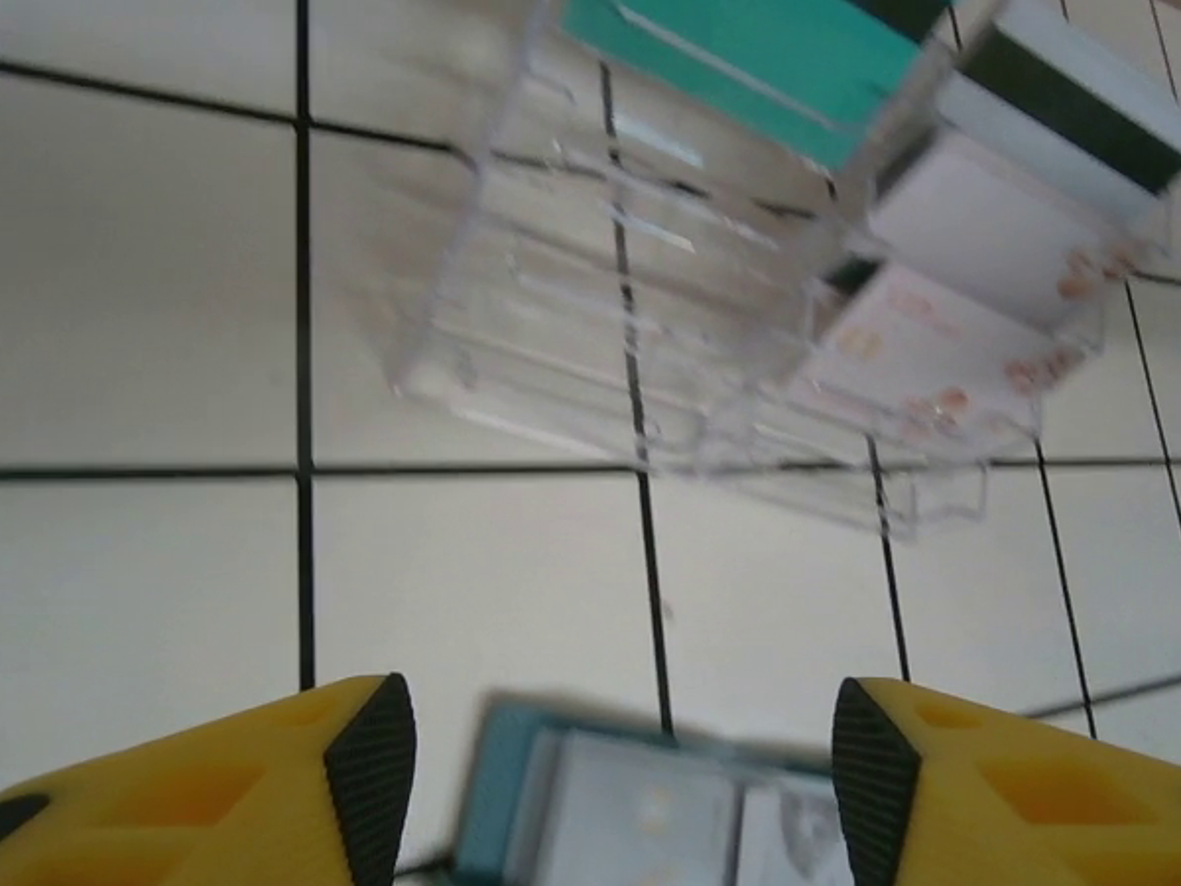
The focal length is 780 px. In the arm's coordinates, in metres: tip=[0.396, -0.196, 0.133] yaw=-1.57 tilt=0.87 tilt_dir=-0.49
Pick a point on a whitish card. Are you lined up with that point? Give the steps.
Whitish card: at (1069, 111)
Where the gripper would land if it went straight down: (389, 680)
Offset right in the picture ~ 0.144 m
Offset up in the picture ~ 0.146 m
Picture right, in the arm's axes = (cos(yaw), sin(yaw)) = (cos(-1.57), sin(-1.57)) = (0.001, -1.000)
Picture up, in the arm's axes = (-sin(yaw), cos(yaw)) = (1.000, 0.001)
Move = offset right * picture right + offset up * picture up = 0.144 * (0.001, -1.000) + 0.146 * (1.000, 0.001) = (0.146, -0.144) m
Goal = tip + move = (0.396, -0.196) + (0.146, -0.144) = (0.542, -0.340) m
Distance to move = sqrt(0.146**2 + (-0.144)**2) = 0.205 m
Lined up (within 0.02 m)? 0.205 >= 0.02, so no
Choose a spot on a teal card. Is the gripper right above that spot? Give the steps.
Teal card: at (754, 32)
Where the gripper would land if it went straight down: (389, 680)
Offset right in the picture ~ 0.056 m
Offset up in the picture ~ 0.152 m
Picture right, in the arm's axes = (cos(yaw), sin(yaw)) = (cos(-1.57), sin(-1.57)) = (0.001, -1.000)
Picture up, in the arm's axes = (-sin(yaw), cos(yaw)) = (1.000, 0.001)
Move = offset right * picture right + offset up * picture up = 0.056 * (0.001, -1.000) + 0.152 * (1.000, 0.001) = (0.152, -0.056) m
Goal = tip + move = (0.396, -0.196) + (0.152, -0.056) = (0.548, -0.252) m
Distance to move = sqrt(0.152**2 + (-0.056)**2) = 0.162 m
Lined up (within 0.02 m)? 0.162 >= 0.02, so no
